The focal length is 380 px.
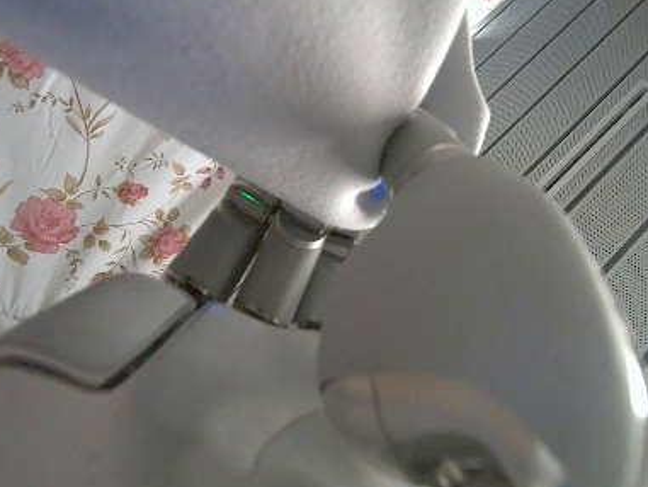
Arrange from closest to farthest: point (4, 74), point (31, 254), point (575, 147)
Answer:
1. point (4, 74)
2. point (31, 254)
3. point (575, 147)

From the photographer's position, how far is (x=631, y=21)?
5.180 ft

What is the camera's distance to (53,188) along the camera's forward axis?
0.546 m

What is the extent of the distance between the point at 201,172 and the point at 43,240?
0.805 feet

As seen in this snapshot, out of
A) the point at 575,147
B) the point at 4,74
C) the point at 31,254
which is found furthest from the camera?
the point at 575,147

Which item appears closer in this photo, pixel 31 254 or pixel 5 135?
pixel 5 135

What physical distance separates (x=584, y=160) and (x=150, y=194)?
1394mm

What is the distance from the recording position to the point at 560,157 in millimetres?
1355

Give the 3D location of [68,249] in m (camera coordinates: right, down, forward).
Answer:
(-0.392, 0.008, 0.593)

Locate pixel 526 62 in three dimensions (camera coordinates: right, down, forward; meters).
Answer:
(0.925, -0.763, 1.705)

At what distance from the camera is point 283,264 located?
0.112 meters

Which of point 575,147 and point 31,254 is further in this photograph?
point 575,147

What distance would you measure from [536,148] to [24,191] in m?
1.534

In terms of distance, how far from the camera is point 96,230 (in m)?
0.595

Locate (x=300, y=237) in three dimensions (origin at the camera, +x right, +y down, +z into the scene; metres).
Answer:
(-0.007, -0.002, 0.116)

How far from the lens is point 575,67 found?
1.571 meters

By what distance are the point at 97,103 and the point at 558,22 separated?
2044mm

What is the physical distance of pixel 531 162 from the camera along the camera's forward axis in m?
1.394

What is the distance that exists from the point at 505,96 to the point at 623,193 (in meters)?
0.660

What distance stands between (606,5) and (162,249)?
2.134 meters

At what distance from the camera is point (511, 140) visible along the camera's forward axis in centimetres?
149.0

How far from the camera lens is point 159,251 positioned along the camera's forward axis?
2.165 ft

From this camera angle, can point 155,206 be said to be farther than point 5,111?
Yes
